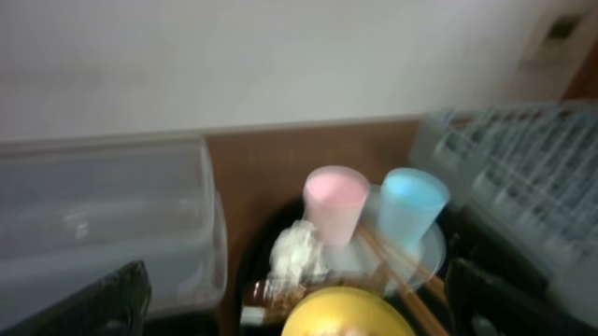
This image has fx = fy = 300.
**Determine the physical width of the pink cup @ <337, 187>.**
~7.0 cm

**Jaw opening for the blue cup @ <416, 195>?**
~7.2 cm

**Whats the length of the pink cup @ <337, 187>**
~9.8 cm

